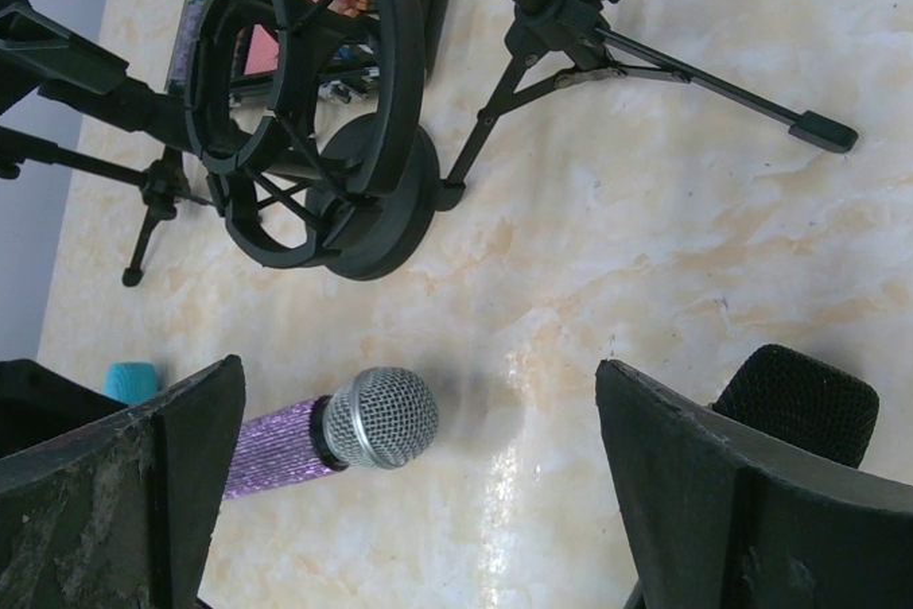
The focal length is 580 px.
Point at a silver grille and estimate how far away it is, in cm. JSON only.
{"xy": [381, 414], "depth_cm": 27.2}
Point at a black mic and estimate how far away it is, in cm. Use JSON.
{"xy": [789, 396], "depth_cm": 18.7}
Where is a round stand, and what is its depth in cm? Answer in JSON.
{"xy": [381, 251], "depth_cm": 35.4}
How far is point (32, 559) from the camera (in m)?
0.069
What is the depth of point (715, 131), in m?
0.254
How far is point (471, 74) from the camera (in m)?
0.348
